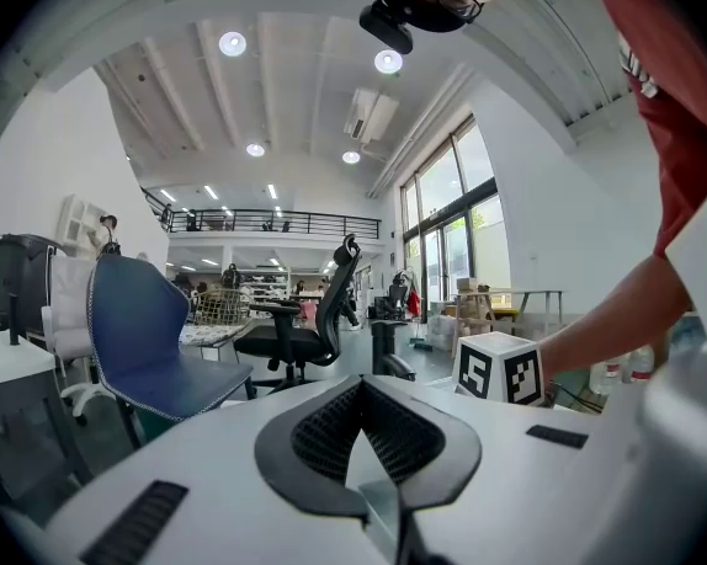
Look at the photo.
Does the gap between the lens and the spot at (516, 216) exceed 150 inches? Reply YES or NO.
NO
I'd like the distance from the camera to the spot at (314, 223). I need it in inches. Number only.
235.9
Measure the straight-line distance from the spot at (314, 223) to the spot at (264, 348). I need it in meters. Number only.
5.704
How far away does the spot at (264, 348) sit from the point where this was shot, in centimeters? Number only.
84.4
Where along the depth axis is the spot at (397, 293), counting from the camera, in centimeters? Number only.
438.1
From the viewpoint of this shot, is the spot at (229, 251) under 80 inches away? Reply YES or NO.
NO
